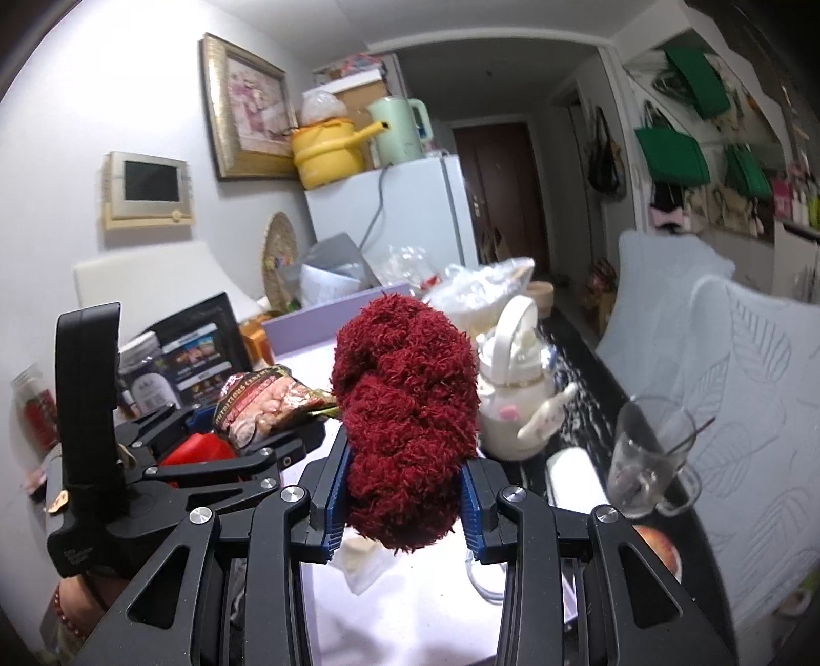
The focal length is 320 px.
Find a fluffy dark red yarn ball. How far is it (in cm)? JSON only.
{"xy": [405, 410], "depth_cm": 9.8}
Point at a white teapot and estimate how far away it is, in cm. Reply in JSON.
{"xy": [518, 395], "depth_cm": 31.9}
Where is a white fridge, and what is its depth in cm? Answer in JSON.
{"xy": [400, 210], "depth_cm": 92.3}
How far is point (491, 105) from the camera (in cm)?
246.1
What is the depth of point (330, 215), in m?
0.950
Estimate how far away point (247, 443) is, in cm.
15.3
